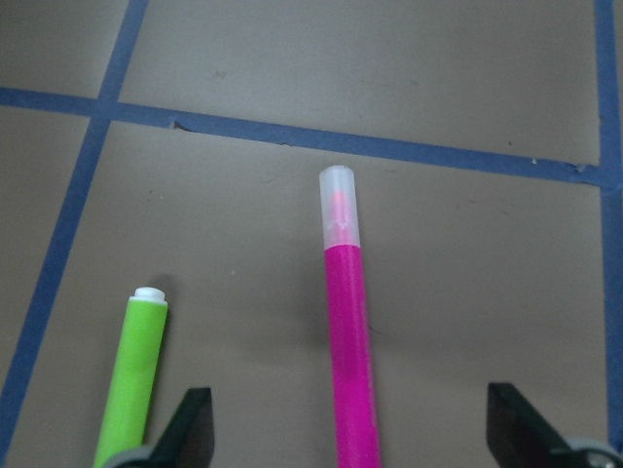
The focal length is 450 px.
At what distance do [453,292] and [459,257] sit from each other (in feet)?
0.051

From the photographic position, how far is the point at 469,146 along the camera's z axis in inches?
8.25

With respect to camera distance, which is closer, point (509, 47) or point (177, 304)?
point (177, 304)

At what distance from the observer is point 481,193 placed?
203 millimetres

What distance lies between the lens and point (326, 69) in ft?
0.732

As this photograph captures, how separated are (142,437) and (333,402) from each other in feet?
0.245

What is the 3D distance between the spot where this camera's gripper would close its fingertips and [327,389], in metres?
0.022

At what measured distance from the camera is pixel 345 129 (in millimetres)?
214

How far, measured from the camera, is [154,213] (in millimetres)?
204

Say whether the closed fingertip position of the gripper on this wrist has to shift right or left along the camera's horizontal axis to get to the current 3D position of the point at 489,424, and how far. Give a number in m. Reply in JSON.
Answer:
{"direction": "right", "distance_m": 0.044}

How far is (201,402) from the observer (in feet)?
0.443

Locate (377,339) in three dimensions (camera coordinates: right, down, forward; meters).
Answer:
(0.026, 0.043, 0.186)

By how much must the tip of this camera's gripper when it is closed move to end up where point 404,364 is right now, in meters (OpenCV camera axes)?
(0.025, -0.005, 0.023)

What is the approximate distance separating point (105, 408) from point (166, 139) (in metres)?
0.119

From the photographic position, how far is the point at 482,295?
0.623 ft

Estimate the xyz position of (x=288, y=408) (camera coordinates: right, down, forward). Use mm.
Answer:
(-10, 69, 179)

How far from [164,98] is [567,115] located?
0.192 metres

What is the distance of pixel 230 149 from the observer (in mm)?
212

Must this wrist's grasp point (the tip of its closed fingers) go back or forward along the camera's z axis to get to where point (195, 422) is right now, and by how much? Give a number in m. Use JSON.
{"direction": "back", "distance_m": 0.035}

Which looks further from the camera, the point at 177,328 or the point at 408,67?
the point at 408,67

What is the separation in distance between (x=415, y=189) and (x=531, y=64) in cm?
8.9

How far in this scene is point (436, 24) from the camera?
22.9 cm

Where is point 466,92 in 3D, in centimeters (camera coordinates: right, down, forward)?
(7.4, -6.8, 21.8)

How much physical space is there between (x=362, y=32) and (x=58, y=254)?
0.179m
